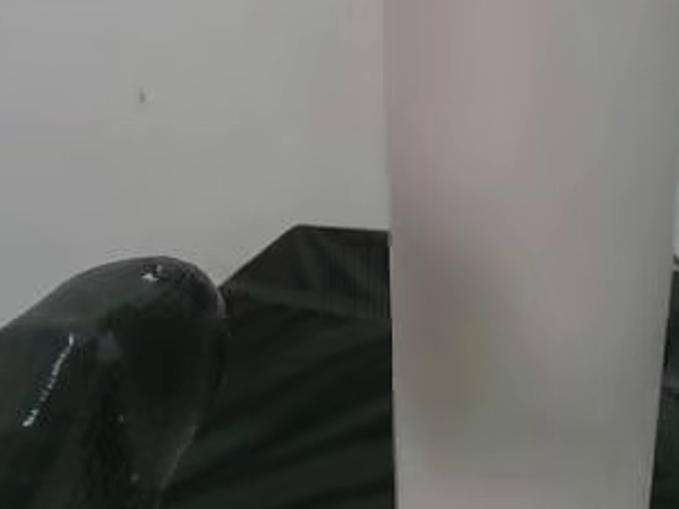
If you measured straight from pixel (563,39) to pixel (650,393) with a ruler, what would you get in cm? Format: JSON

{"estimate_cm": 4.4}

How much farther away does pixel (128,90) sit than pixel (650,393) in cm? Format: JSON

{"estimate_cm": 53.8}

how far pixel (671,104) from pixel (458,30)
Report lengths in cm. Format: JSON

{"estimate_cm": 2.4}

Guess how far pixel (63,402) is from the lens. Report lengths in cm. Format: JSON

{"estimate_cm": 6.8}

